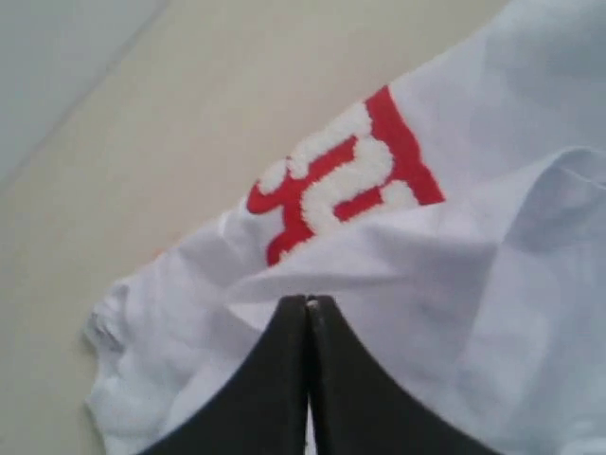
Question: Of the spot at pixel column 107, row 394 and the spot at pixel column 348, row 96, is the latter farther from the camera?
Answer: No

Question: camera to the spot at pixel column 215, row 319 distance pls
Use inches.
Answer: 10.8 inches

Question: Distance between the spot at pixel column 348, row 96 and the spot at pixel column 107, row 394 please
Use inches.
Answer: 9.7 inches

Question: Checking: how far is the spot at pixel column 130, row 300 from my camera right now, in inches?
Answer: 12.4 inches

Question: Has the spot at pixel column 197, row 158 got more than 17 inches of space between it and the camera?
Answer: No

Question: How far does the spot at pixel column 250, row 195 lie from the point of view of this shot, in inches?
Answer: 10.9 inches

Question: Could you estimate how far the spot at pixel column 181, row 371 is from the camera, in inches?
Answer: 11.1 inches

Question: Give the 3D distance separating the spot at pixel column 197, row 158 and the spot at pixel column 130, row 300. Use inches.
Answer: 4.2 inches

